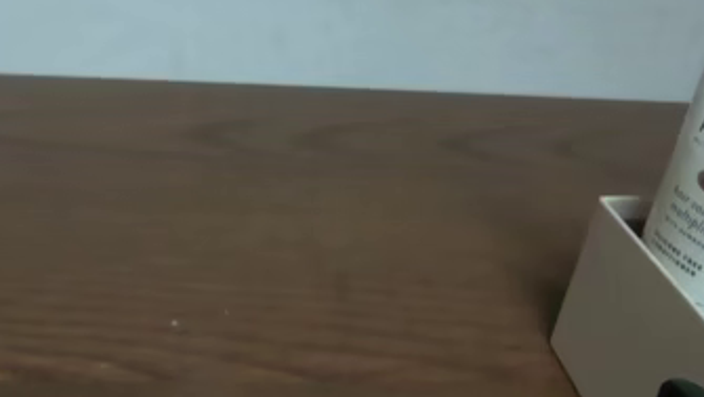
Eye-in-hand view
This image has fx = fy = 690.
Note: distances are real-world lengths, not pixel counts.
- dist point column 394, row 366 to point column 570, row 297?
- Roughly 94 mm.
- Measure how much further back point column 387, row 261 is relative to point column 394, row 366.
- Roughly 71 mm.
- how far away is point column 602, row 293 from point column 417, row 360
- Roughly 93 mm.
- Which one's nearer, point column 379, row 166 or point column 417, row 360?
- Point column 417, row 360.
